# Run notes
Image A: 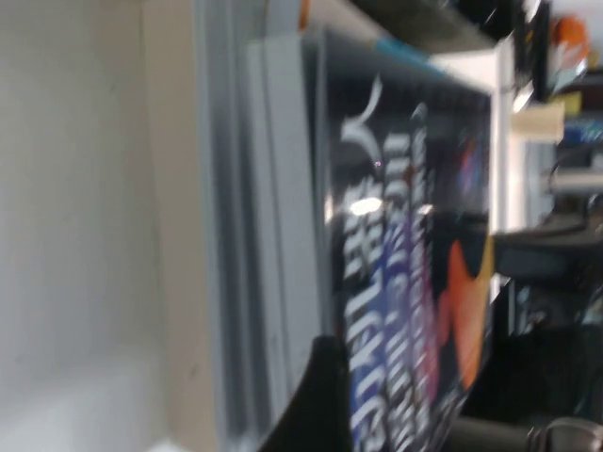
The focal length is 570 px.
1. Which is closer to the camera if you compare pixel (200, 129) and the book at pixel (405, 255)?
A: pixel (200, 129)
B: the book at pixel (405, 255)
A
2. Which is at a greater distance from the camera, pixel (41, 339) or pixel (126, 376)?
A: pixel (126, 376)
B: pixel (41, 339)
A
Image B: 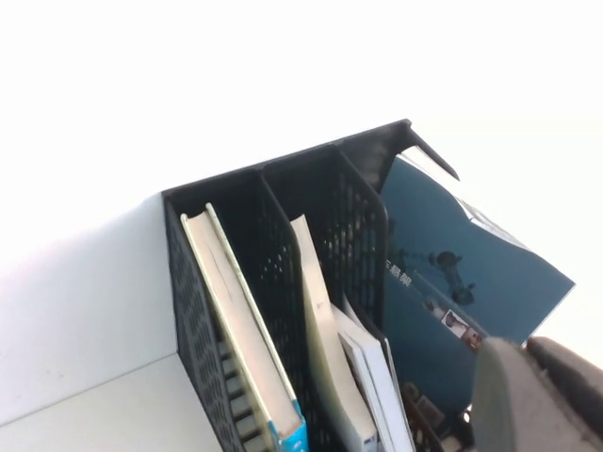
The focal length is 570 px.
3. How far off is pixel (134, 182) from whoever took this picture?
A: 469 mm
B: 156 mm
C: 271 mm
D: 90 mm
A
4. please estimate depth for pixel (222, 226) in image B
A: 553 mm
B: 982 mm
A
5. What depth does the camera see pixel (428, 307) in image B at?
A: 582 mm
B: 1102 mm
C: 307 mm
A
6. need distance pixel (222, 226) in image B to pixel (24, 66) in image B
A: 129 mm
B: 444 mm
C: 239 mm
C
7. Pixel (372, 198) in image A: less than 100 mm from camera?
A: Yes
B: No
B
